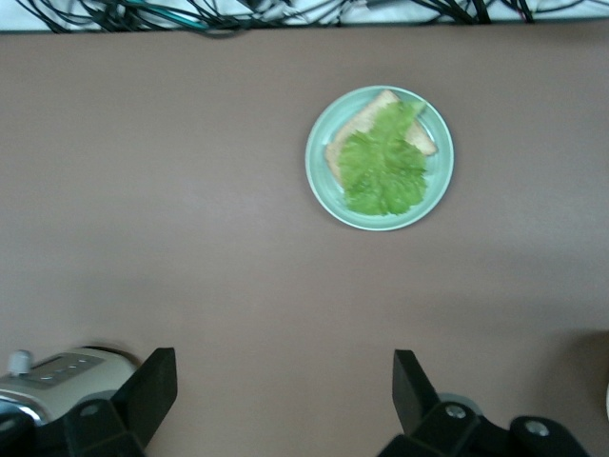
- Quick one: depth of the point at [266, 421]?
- 562 mm
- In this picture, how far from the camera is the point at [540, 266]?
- 499 mm
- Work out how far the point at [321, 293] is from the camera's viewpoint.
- 547 mm
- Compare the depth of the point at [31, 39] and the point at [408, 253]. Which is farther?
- the point at [31, 39]
